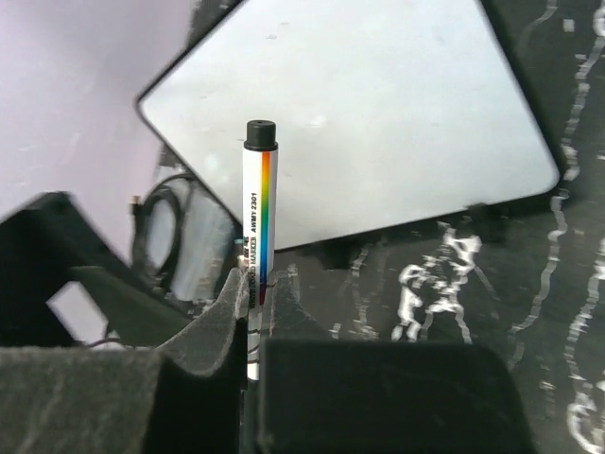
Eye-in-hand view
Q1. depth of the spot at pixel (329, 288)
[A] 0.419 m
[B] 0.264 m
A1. A

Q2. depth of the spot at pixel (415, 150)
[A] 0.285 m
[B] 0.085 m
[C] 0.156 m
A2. A

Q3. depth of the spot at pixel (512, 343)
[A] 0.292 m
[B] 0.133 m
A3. A

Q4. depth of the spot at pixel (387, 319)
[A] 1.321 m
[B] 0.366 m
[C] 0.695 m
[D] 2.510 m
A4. B

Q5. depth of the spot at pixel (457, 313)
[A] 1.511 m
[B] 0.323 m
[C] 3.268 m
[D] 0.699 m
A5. B

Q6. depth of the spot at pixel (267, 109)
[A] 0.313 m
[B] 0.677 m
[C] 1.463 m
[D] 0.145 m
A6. A

